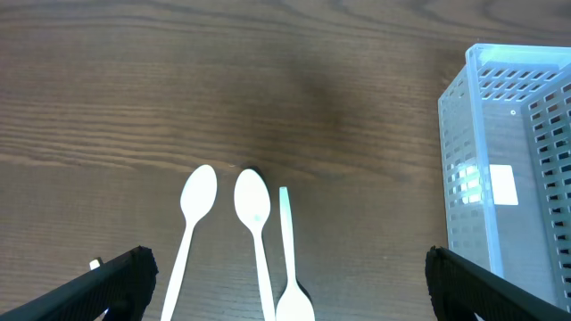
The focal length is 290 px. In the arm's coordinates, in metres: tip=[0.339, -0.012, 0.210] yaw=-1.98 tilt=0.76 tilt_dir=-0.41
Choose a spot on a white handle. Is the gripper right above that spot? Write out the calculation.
White handle: pixel (266, 297)
Where the gripper would land: (285, 256)
Offset right in the picture ≈ -0.018 m
Offset up in the picture ≈ -0.041 m
Picture right, in the arm's axes = (cos(yaw), sin(yaw)) = (cos(-1.98), sin(-1.98)) = (-0.398, -0.917)
Picture up, in the arm's axes = (-sin(yaw), cos(yaw)) = (0.917, -0.398)
Move = offset right × picture right + offset up × picture up = -0.018 × (-0.398, -0.917) + (-0.041) × (0.917, -0.398) = (-0.030, 0.033) m
Target = tip + move = (0.339, -0.012) + (-0.030, 0.033) = (0.309, 0.021) m
Length of the move = √((-0.030)² + 0.033²) = 0.045 m
Lined up (within 0.02 m)? 0.045 ≥ 0.02, so no
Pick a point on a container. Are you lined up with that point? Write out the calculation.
Container: pixel (504, 102)
Where the gripper would land: (285, 256)
Offset right in the picture ≈ 0.262 m
Offset up in the picture ≈ 0.178 m
Picture right, in the arm's axes = (cos(yaw), sin(yaw)) = (cos(-1.98), sin(-1.98)) = (-0.398, -0.917)
Picture up, in the arm's axes = (-sin(yaw), cos(yaw)) = (0.917, -0.398)
Move = offset right × picture right + offset up × picture up = 0.262 × (-0.398, -0.917) + 0.178 × (0.917, -0.398) = (0.059, -0.311) m
Target = tip + move = (0.339, -0.012) + (0.059, -0.311) = (0.398, -0.323) m
Length of the move = √(0.059² + (-0.311)²) = 0.317 m
Lined up (within 0.02 m)? 0.317 ≥ 0.02, so no
